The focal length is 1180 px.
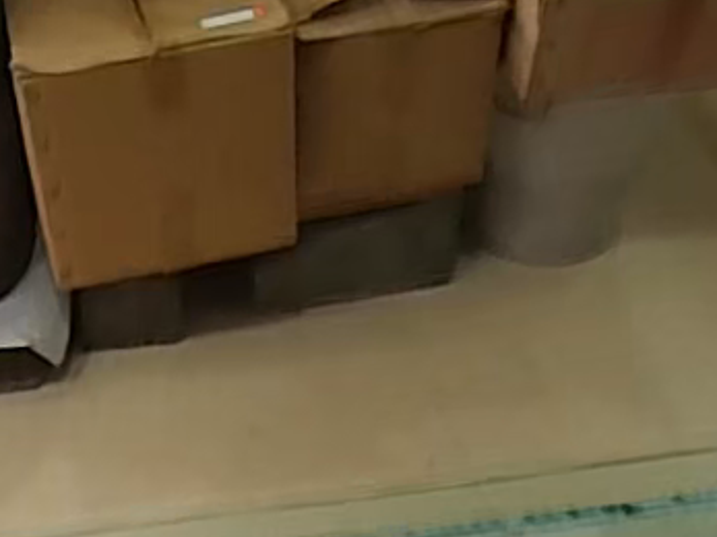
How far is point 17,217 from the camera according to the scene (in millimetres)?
1766

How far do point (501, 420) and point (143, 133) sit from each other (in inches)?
29.65

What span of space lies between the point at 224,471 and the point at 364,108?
0.598 m

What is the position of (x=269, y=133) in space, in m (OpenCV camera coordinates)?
(-0.135, -0.196, 1.743)

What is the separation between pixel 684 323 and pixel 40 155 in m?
1.184

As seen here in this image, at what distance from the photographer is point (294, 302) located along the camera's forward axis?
2043mm

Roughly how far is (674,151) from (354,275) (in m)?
0.675

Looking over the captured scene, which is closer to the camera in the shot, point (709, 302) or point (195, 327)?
point (195, 327)

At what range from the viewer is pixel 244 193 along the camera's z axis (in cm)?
180.6

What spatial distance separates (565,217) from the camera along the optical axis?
7.169ft

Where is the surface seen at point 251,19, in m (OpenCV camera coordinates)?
(-0.152, -0.338, 1.635)

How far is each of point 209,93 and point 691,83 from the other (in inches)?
28.41

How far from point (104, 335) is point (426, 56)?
0.680 meters

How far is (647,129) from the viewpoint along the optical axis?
7.201ft

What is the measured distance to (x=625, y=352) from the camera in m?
2.118

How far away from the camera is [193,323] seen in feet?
6.471

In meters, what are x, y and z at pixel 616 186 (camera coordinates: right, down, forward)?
(0.442, -0.140, 2.219)

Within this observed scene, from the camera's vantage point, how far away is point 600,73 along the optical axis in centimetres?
181.9

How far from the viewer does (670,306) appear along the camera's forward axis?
2.210 m
